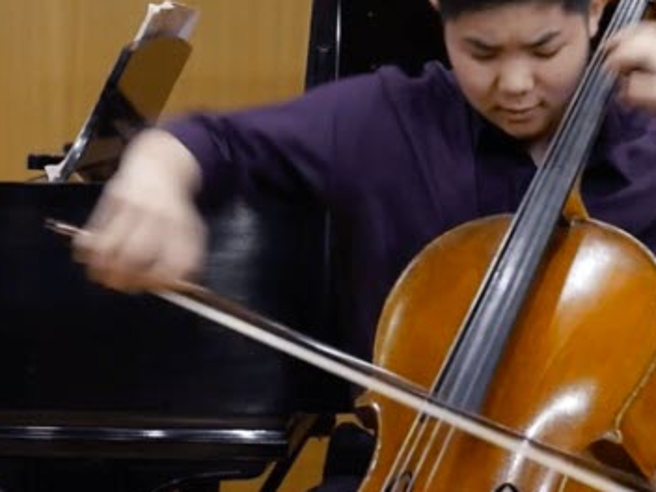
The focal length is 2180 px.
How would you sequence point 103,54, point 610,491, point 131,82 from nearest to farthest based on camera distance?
1. point 610,491
2. point 131,82
3. point 103,54

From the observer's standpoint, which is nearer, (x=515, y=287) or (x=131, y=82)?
(x=515, y=287)

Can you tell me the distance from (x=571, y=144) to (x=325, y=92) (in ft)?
1.07

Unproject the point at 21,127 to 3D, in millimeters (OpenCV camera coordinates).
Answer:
(-652, -254, 4631)

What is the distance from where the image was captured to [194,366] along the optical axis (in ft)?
7.71

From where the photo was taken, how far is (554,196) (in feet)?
6.01

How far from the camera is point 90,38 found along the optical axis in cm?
463

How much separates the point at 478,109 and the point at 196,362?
527 mm

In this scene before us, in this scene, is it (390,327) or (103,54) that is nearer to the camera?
(390,327)

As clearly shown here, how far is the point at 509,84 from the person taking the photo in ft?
6.25

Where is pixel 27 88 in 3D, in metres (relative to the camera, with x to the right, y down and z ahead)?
(-0.64, -0.34, 4.63)

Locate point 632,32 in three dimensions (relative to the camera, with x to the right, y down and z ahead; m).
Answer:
(0.25, -0.17, 1.84)

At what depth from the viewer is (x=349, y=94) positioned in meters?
2.09

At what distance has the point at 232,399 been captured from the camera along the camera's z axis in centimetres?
235

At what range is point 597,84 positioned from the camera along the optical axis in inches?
75.7

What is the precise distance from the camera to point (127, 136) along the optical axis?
280 cm

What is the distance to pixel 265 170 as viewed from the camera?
2088mm

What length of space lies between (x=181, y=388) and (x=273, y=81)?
2.33 m

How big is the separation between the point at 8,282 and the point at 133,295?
0.46ft

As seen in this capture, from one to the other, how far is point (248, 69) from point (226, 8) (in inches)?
5.4

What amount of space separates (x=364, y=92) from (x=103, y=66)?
2582 millimetres

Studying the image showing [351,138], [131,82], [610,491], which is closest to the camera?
[610,491]

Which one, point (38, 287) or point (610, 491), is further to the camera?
point (38, 287)
